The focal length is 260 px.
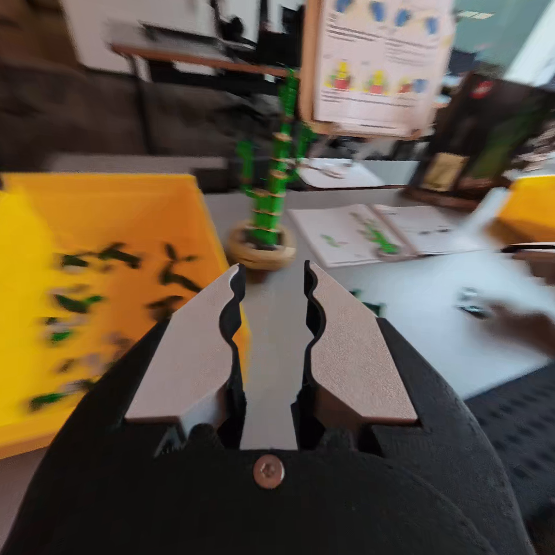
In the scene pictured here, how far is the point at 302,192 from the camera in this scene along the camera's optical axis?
630 mm

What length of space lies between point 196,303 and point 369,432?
72 millimetres

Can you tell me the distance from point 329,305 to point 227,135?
10.028 ft

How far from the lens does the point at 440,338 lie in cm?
37.7

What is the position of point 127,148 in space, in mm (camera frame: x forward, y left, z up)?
(2183, 1221, 1035)

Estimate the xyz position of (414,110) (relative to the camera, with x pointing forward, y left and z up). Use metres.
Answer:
(0.613, -0.310, 0.374)

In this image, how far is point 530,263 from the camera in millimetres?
463

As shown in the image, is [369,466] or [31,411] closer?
[369,466]

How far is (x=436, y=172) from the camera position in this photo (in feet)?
2.123

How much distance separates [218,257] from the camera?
27.2cm

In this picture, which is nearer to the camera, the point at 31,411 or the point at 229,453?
the point at 229,453

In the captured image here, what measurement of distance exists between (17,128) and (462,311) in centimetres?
314.1

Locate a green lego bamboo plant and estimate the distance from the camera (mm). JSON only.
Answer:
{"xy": [269, 192], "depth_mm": 326}

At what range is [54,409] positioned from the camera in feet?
0.776

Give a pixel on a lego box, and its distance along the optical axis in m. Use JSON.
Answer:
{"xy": [492, 138], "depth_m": 0.593}

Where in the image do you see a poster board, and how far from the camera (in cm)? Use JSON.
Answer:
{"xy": [380, 53], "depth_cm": 53.8}

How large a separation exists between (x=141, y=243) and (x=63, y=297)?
13.1 cm

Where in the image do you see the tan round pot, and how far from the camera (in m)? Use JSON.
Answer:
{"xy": [261, 252], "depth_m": 0.365}

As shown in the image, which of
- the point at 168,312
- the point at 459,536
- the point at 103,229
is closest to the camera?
the point at 459,536

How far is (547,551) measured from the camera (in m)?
0.213

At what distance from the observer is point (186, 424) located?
62 mm

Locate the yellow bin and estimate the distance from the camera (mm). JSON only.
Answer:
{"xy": [75, 212], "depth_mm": 358}
